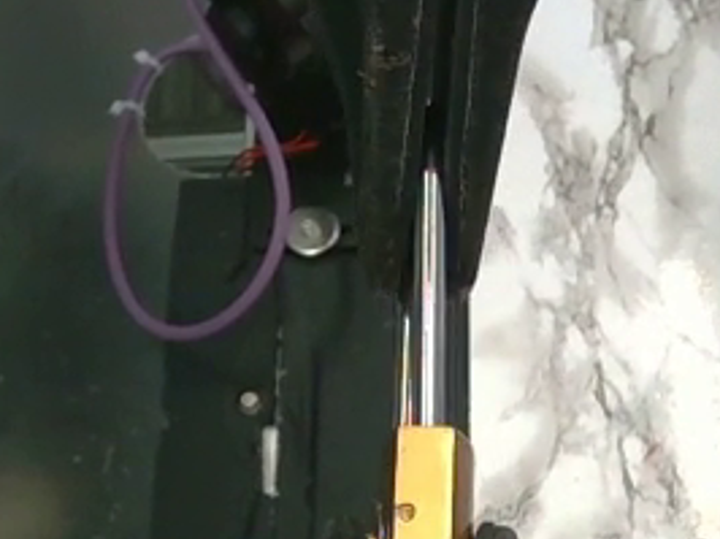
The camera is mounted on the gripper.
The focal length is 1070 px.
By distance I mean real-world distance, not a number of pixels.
Distance from point column 604, row 315 to point column 493, row 494?
=> 111 mm
Please report the distance between the lens and point column 423, row 339.
=> 144 mm
Say the depth of point column 220, row 6.
=> 514 mm
Point column 580, row 272 — depth?
=> 562 mm
What's the straight distance from point column 318, row 367 over to point column 169, row 261?
=> 108 mm
Which is further off, point column 169, row 261 or point column 493, row 494?
=> point column 169, row 261
